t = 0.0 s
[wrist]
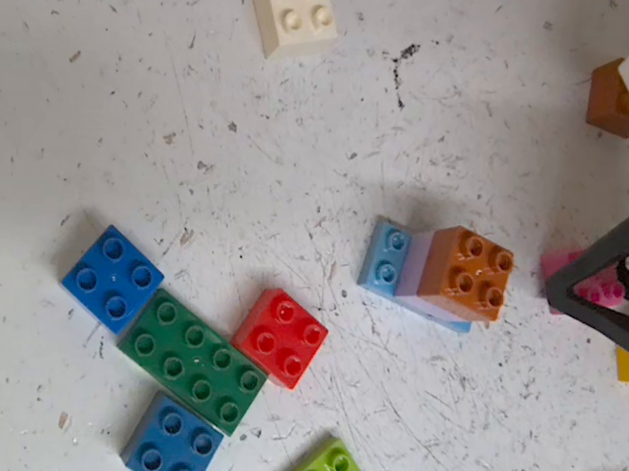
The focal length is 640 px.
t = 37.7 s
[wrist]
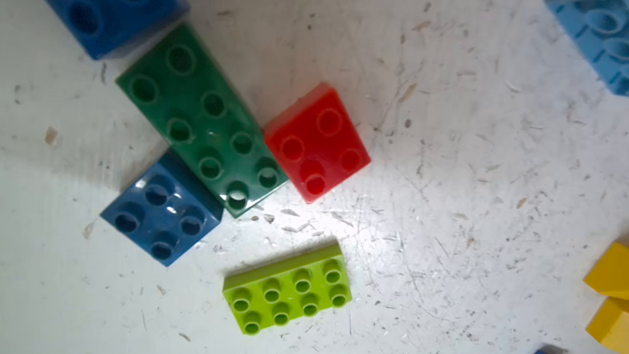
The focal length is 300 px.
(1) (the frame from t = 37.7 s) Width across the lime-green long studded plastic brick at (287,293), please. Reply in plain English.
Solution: Side to side, the width of the lime-green long studded plastic brick at (287,293) is about 3.3cm.
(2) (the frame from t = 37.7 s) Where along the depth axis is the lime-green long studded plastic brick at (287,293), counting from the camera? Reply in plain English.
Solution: The lime-green long studded plastic brick at (287,293) has a depth from the camera of 15.7cm.
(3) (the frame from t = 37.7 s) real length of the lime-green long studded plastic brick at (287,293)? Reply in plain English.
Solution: The true length of the lime-green long studded plastic brick at (287,293), not its pixel size, is 6.0cm.
